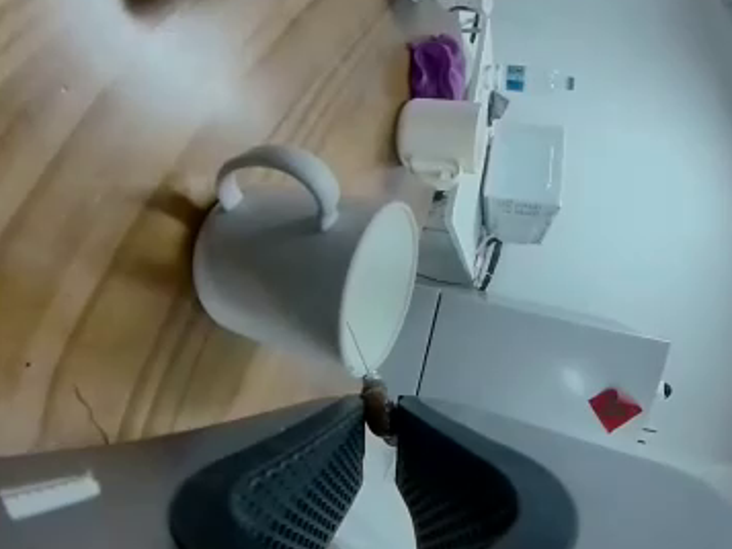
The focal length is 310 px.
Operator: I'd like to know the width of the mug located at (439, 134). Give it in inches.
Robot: It's about 3.7 inches across.
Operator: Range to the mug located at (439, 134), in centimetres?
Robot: I'd estimate 31.5 centimetres.
